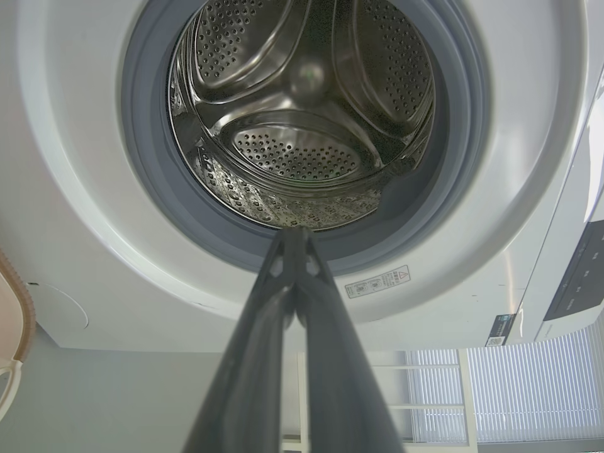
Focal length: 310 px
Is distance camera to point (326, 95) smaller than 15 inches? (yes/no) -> No
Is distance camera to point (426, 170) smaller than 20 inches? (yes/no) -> Yes
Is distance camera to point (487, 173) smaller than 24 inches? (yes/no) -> Yes
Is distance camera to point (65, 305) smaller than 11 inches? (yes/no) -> No
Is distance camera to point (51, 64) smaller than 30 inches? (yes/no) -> Yes
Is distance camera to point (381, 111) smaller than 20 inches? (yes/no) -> No
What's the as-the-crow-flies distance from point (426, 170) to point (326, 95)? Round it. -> Approx. 15 inches
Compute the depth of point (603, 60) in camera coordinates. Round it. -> Approx. 9 inches
